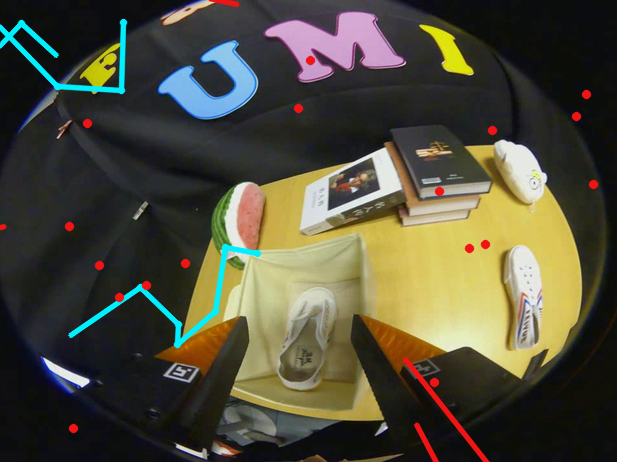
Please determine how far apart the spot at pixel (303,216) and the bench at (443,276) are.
Going straight from the spot at pixel (303,216) to the bench at (443,276) covers 37.0 cm.
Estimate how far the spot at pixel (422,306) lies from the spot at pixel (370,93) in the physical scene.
Straight-line distance, the spot at pixel (370,93) to the spot at pixel (422,306): 69.6 cm.
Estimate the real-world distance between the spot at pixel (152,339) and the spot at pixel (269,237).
The spot at pixel (269,237) lies at a distance from the spot at pixel (152,339) of about 77.4 cm.
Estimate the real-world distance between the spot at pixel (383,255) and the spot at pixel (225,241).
Going straight from the spot at pixel (383,255) to the spot at pixel (225,241) covers 37.9 cm.
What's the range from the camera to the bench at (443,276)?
From the viewpoint of this photo, the bench at (443,276) is 34.8 cm away.
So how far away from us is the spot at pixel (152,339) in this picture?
The spot at pixel (152,339) is at a depth of 61.8 cm.
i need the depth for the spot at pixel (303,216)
From where the picture was taken, the spot at pixel (303,216) is about 54.1 cm away.
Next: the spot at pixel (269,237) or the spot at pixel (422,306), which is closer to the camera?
Between the spot at pixel (269,237) and the spot at pixel (422,306), the lens is nearest to the spot at pixel (422,306).
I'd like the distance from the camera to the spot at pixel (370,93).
The distance from the camera to the spot at pixel (370,93) is 51.3 cm.
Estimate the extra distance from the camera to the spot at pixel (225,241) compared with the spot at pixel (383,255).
The difference in camera distance, the spot at pixel (225,241) minus the spot at pixel (383,255), is 6.8 cm.
